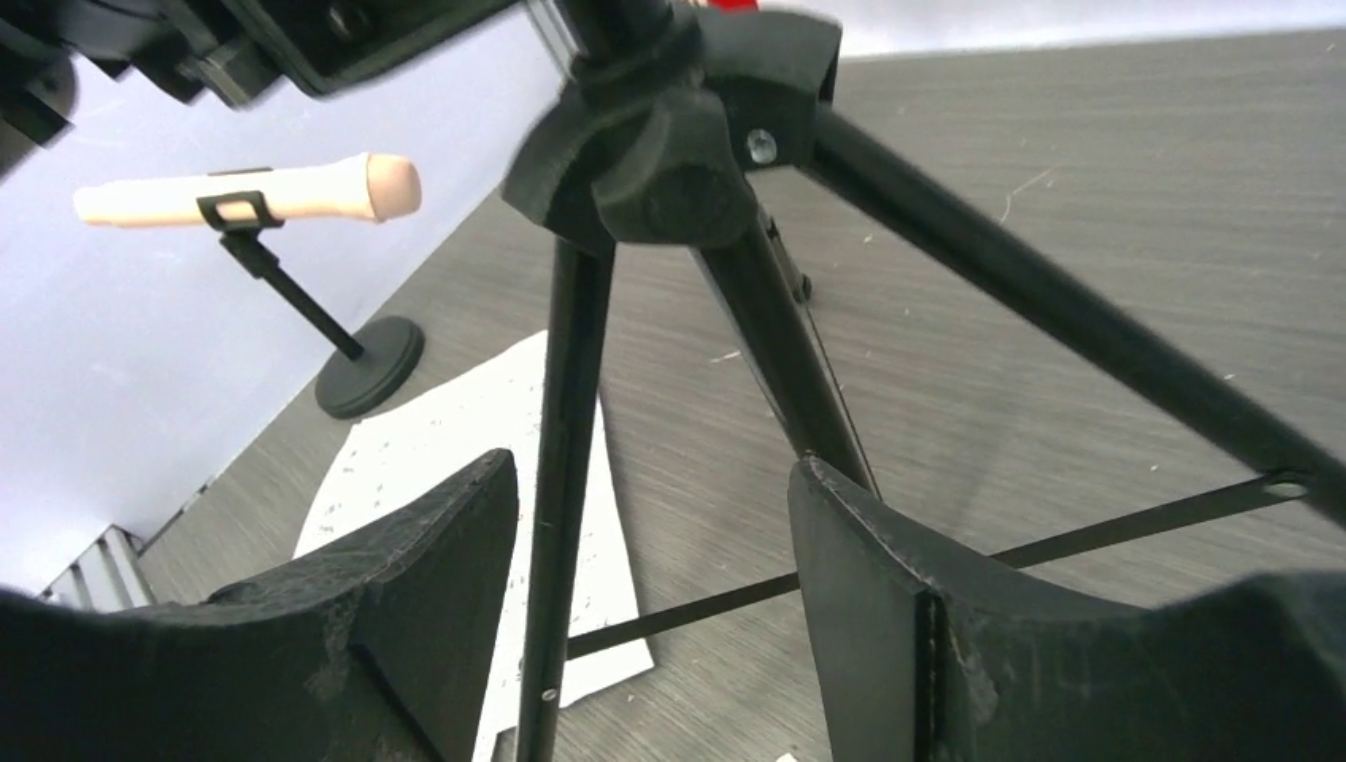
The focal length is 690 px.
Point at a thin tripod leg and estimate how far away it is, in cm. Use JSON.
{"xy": [857, 167], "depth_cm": 13.1}
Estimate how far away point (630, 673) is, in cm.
33.0
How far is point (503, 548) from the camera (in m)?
0.137
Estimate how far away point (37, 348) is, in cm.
57.9
